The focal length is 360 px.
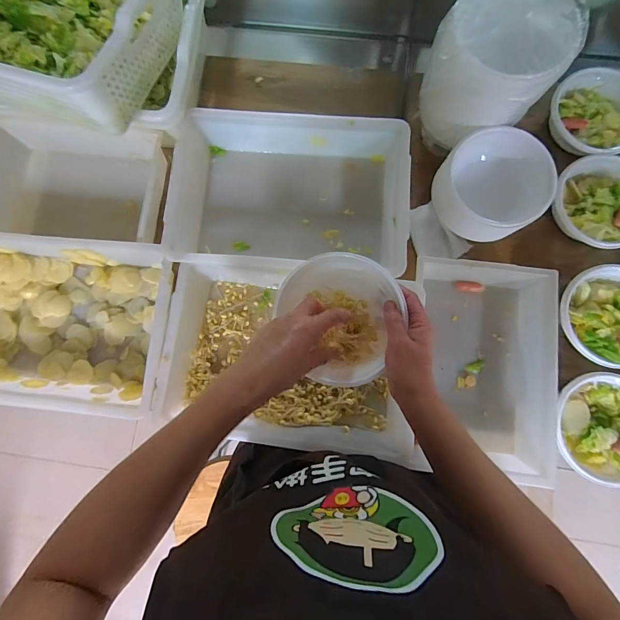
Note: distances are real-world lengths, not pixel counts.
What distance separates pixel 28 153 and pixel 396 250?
2.454ft

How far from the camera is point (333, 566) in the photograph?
22.1 centimetres

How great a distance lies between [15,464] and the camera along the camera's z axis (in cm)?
151.7

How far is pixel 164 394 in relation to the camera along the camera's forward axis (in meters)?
0.572

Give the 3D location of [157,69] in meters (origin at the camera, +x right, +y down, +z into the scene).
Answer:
(-0.250, -0.397, 0.560)

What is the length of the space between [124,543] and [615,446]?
70.5 cm

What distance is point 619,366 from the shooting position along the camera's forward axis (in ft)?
1.942

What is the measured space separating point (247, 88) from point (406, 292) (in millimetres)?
586

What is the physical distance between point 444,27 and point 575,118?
338 millimetres

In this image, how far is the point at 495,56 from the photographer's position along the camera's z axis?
455mm

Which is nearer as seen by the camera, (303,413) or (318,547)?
(318,547)

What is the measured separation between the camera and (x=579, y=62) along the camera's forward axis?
71.3cm

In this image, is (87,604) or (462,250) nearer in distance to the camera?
(87,604)

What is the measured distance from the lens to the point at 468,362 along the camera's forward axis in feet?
2.160

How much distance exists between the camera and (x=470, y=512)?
0.364 m

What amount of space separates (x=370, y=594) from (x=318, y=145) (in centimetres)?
63.7

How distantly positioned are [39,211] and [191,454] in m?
0.663

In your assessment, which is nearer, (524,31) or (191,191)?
(524,31)

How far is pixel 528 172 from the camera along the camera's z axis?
57.2 centimetres

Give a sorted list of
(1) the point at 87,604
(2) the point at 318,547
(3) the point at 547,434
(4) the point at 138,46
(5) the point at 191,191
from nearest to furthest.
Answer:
(2) the point at 318,547, (1) the point at 87,604, (4) the point at 138,46, (3) the point at 547,434, (5) the point at 191,191

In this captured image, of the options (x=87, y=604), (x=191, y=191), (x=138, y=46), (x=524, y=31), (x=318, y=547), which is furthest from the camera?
(x=191, y=191)

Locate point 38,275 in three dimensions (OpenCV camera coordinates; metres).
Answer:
(-0.508, -0.069, 0.669)

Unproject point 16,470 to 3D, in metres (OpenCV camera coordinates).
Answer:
(-1.197, 0.645, 1.520)
